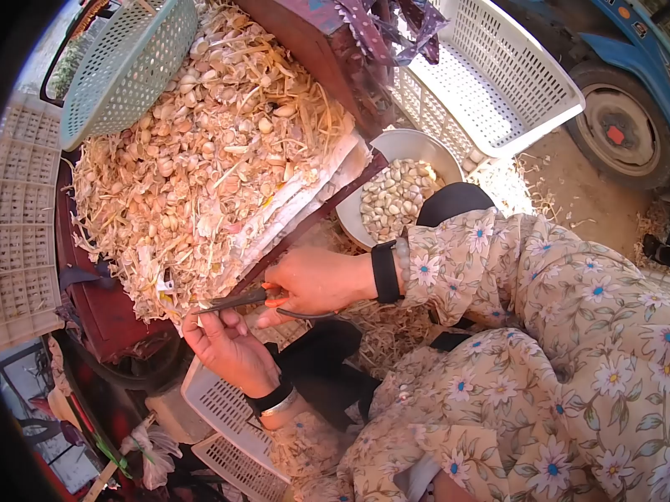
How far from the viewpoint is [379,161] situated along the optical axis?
0.356 metres

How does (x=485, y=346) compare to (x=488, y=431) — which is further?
(x=485, y=346)

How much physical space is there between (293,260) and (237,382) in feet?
0.497

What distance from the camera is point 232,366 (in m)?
0.237

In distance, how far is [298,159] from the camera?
1.140 feet

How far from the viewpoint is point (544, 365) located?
0.097 meters

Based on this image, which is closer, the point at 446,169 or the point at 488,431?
the point at 488,431

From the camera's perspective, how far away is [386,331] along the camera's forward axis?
0.704 meters

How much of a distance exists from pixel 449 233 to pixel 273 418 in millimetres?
289

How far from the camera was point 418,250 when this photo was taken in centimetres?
23.1

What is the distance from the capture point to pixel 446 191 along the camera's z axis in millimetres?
302

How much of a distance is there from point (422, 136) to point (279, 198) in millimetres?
335

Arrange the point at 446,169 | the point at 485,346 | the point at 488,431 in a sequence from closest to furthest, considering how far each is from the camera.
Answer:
1. the point at 488,431
2. the point at 485,346
3. the point at 446,169

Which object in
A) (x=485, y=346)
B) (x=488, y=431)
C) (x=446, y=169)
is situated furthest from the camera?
(x=446, y=169)

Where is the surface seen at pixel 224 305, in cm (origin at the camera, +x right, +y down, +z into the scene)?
(-12.2, 5.8, 25.7)

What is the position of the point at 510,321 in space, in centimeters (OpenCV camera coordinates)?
(18.2, 7.4, 21.6)

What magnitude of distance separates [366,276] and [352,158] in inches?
6.66

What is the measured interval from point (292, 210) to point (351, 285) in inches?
6.18

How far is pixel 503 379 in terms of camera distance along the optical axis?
143mm

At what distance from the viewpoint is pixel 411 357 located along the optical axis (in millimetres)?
330

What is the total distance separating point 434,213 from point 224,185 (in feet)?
1.023

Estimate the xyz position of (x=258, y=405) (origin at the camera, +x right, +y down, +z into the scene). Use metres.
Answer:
(-0.094, 0.176, 0.251)
